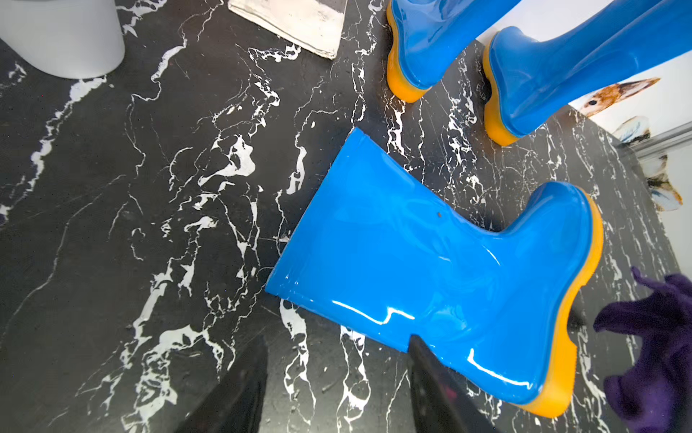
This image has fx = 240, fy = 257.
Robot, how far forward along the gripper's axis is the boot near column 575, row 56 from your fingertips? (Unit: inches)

11

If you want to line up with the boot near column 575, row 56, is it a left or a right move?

right

